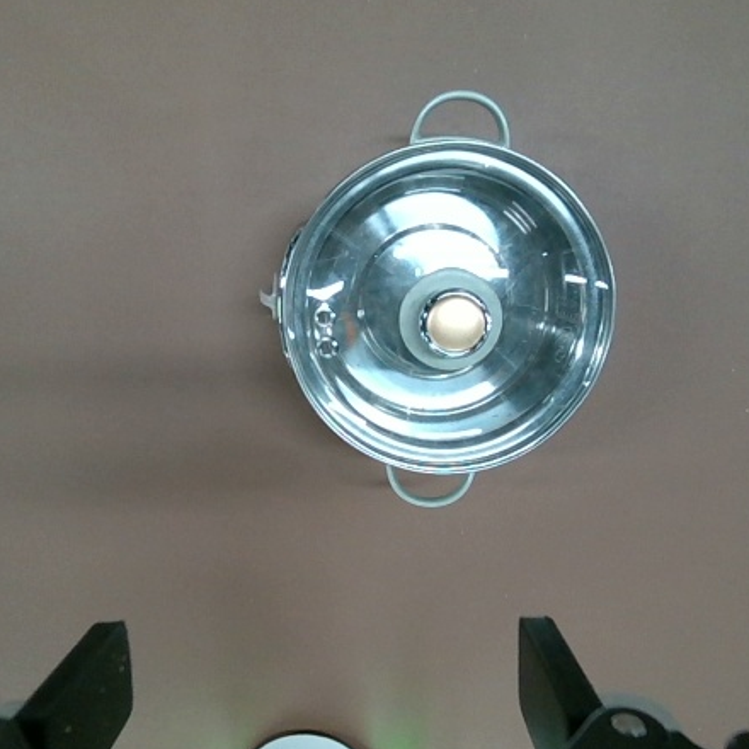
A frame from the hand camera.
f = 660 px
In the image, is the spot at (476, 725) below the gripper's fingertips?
Yes.
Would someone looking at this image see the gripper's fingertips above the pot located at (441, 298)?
No.
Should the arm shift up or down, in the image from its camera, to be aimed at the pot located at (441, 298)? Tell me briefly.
Up in the wrist-cam view.
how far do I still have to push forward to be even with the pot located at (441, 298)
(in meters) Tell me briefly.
About 0.278 meters, forward only.
